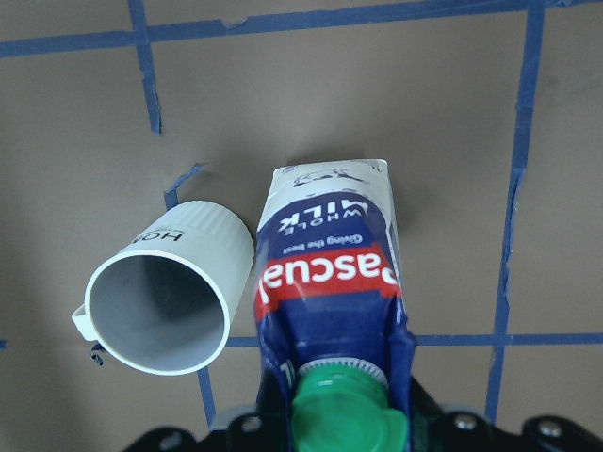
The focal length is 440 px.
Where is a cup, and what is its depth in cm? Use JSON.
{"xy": [160, 305], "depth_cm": 31.2}
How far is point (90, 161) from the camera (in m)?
0.320
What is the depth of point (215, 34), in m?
0.280
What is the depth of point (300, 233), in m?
0.157
